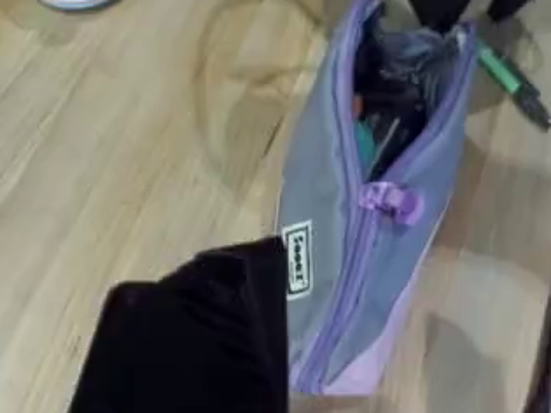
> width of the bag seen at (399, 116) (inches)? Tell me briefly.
For the bag seen at (399, 116), the width is 3.7in.
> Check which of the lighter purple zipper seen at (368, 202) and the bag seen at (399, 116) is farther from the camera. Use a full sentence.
Measured from the camera, the farther of the lighter purple zipper seen at (368, 202) and the bag seen at (399, 116) is the bag.
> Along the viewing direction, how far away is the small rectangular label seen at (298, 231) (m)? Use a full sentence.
The small rectangular label seen at (298, 231) is at a depth of 0.337m.
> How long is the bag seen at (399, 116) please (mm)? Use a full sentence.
Measured along its longest side, the bag seen at (399, 116) is about 226mm.
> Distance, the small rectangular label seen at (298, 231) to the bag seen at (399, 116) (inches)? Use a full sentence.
A string stretched from the small rectangular label seen at (298, 231) to the bag seen at (399, 116) would measure 4.2in.
